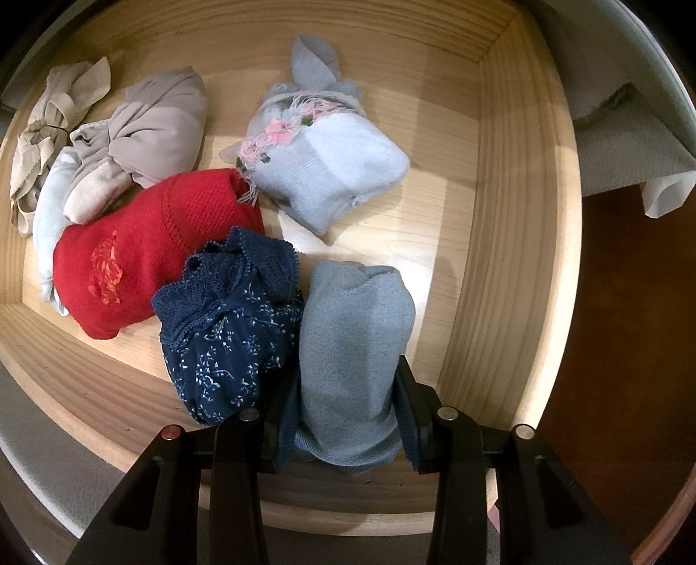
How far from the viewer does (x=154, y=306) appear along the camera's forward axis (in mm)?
100

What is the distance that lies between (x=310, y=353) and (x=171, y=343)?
7.1cm

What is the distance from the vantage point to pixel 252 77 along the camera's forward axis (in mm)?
124

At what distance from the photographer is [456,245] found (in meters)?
0.144

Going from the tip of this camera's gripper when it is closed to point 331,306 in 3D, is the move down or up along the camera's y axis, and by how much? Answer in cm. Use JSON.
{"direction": "up", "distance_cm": 3.2}

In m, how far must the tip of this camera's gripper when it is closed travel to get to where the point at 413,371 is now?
0.045

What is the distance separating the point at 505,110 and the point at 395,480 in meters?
0.204

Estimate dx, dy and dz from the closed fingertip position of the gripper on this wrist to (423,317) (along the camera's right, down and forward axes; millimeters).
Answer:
(42, -24, 18)

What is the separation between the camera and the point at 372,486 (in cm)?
10.0

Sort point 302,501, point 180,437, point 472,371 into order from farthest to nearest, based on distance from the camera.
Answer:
point 472,371
point 302,501
point 180,437

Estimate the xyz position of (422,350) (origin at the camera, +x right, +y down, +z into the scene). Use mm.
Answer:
(44, 33, 149)

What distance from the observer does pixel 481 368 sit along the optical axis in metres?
0.111

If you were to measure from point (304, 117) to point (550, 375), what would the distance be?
0.451 feet

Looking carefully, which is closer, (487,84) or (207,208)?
(207,208)

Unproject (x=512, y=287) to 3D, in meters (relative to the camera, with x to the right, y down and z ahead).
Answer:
(0.070, -0.003, 0.098)

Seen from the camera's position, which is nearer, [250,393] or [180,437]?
[180,437]

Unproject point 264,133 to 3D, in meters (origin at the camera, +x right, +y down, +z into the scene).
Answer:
(-0.035, -0.068, 0.095)

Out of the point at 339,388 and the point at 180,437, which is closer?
the point at 180,437

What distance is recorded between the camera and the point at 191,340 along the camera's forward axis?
0.105 metres

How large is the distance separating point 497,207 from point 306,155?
9.6 centimetres

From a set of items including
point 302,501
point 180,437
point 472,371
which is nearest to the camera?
point 180,437

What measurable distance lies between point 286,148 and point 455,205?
10.0 centimetres

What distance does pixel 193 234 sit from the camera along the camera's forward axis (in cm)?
9.2

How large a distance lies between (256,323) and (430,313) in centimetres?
9.5

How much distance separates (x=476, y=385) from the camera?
4.38 inches

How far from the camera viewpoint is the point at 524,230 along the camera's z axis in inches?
3.66

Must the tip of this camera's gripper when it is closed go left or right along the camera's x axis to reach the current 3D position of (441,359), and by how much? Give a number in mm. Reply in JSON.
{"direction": "right", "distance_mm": 56}
